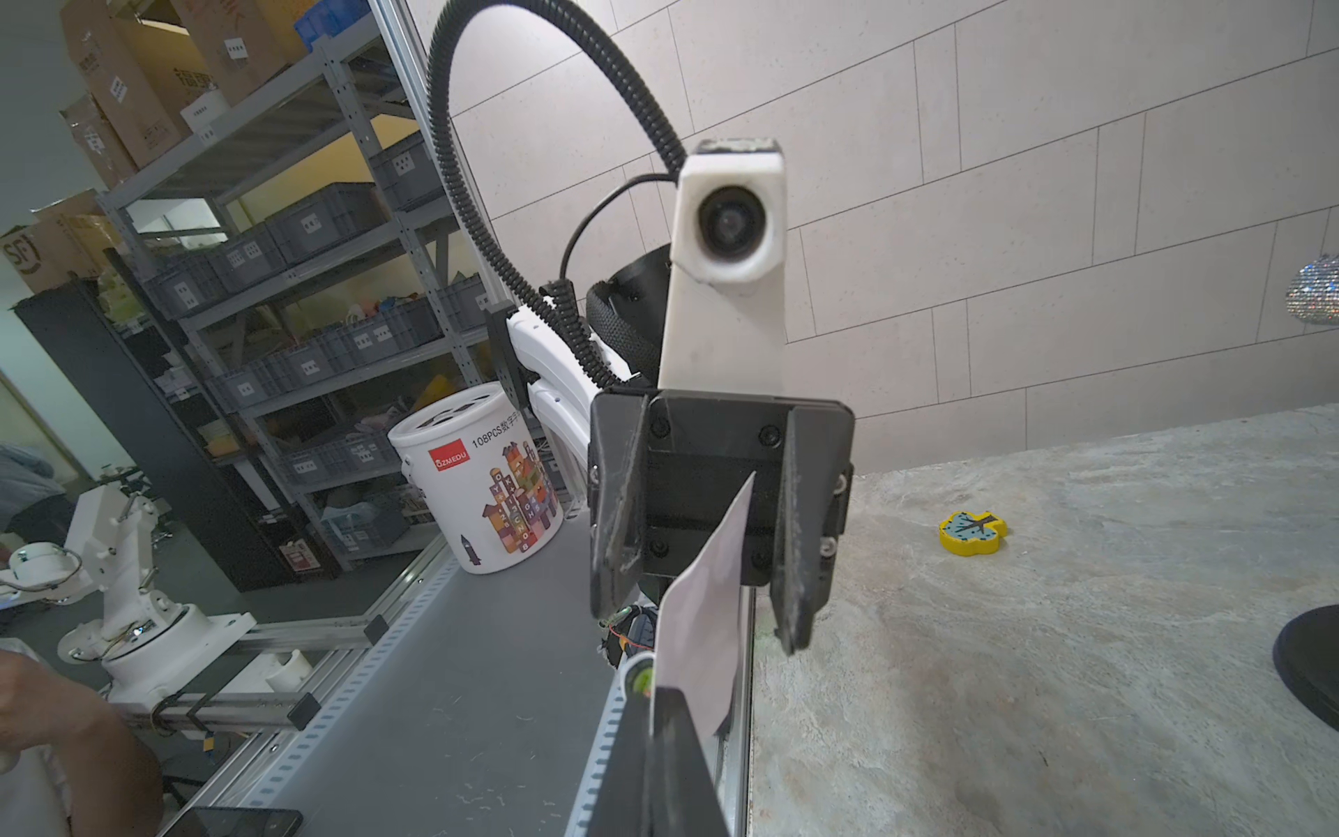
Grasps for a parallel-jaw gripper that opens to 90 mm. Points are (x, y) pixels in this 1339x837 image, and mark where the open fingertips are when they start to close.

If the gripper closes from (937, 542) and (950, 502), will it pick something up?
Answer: No

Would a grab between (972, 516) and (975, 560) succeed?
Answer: Yes

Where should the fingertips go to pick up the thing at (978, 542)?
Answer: [[941, 518], [1012, 556]]

